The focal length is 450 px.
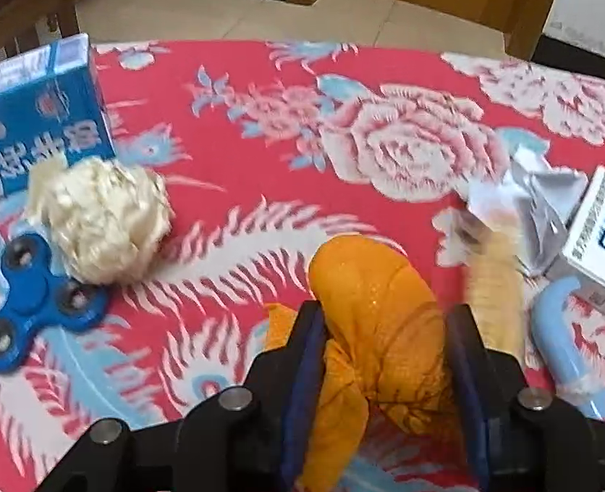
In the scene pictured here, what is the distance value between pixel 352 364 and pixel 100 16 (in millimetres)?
1902

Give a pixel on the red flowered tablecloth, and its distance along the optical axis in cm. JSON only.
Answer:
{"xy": [267, 99], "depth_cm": 27.6}

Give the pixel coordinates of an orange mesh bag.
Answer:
(379, 302)

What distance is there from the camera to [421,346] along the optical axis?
0.109 metres

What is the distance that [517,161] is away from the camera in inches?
8.65

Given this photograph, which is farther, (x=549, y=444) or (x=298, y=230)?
(x=298, y=230)

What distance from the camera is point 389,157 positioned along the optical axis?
24.7cm

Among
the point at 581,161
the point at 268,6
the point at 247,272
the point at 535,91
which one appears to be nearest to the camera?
the point at 247,272

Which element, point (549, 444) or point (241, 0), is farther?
point (241, 0)

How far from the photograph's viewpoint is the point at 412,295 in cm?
11.7

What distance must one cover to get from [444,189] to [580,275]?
0.088 m

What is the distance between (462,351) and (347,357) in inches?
1.32

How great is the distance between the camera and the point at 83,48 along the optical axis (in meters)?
0.199

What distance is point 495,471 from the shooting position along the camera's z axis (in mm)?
64

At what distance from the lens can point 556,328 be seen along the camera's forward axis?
161 mm

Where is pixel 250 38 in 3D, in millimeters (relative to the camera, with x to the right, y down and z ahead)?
(-200, -697, 1402)

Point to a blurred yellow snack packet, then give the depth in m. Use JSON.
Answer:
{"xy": [495, 288], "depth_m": 0.158}

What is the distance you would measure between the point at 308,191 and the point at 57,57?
0.511 ft

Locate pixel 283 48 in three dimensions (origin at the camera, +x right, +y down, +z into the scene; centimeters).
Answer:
(-1.9, -14.9, 31.6)

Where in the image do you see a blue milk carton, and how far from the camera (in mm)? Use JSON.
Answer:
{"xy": [28, 128], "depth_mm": 201}

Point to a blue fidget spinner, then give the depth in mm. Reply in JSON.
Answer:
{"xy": [35, 309], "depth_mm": 173}

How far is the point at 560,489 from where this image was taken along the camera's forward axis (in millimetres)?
52
